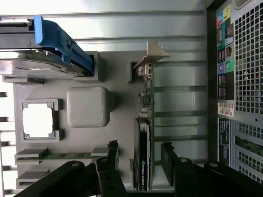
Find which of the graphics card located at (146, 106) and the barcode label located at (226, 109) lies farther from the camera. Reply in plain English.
Comparing the barcode label located at (226, 109) and the graphics card located at (146, 106), the more distant object is the barcode label.

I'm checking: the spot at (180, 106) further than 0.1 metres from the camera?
yes

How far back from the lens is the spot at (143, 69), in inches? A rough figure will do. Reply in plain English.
The z-distance from the camera to the spot at (143, 69) is 7 inches.

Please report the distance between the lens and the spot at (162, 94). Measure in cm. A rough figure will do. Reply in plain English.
Relative to the camera, the spot at (162, 94) sits at a depth of 26 centimetres.

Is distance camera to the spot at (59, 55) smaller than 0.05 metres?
no

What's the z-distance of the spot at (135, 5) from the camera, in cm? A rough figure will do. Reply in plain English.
Along the camera's viewing axis, the spot at (135, 5) is 25 centimetres out.

